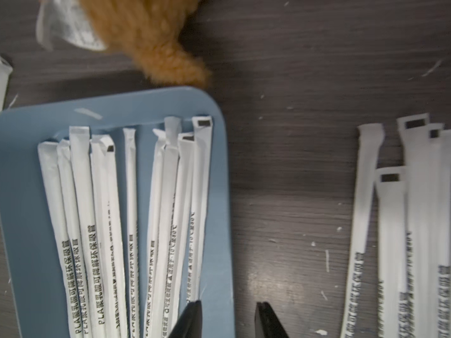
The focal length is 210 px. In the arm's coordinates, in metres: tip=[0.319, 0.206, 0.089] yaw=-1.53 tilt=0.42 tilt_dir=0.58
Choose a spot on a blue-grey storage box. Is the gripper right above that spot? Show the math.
Blue-grey storage box: pixel (27, 125)
Going straight down, the gripper lands at: (258, 247)
Gap right in the picture ≈ -0.175 m
Gap up in the picture ≈ 0.088 m
Picture right, in the arm's axes = (cos(yaw), sin(yaw)) = (cos(-1.53), sin(-1.53)) = (0.041, -0.999)
Picture up, in the arm's axes = (-sin(yaw), cos(yaw)) = (0.999, 0.041)
Move = gap right · picture right + gap up · picture up = -0.175 · (0.041, -0.999) + 0.088 · (0.999, 0.041) = (0.081, 0.178) m
Target = tip + move = (0.319, 0.206) + (0.081, 0.178) = (0.400, 0.384) m
Distance to move = √(0.081² + 0.178²) = 0.196 m
Lined up (within 0.02 m)? 0.196 ≥ 0.02, so no
